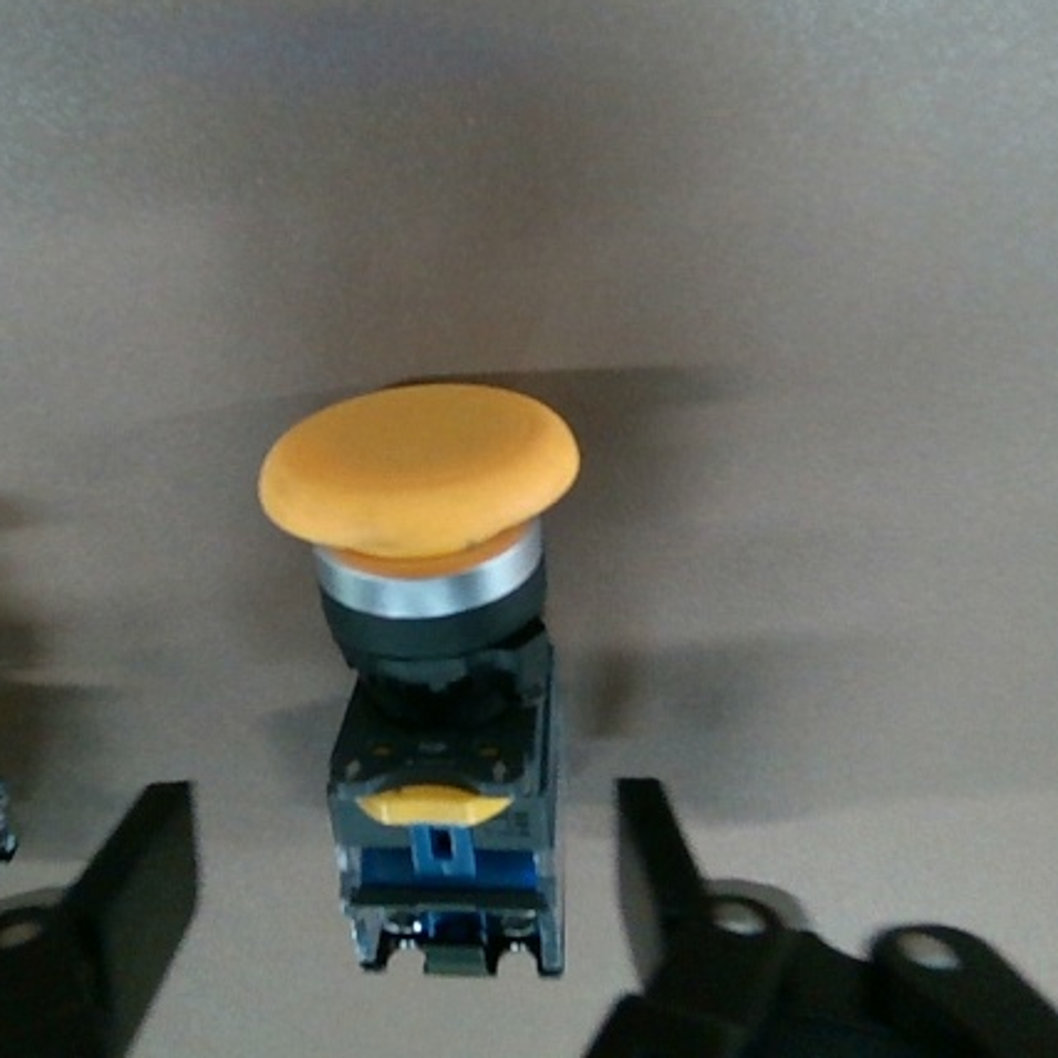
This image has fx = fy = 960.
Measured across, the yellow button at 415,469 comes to 39 mm.
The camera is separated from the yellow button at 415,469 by 113 mm.
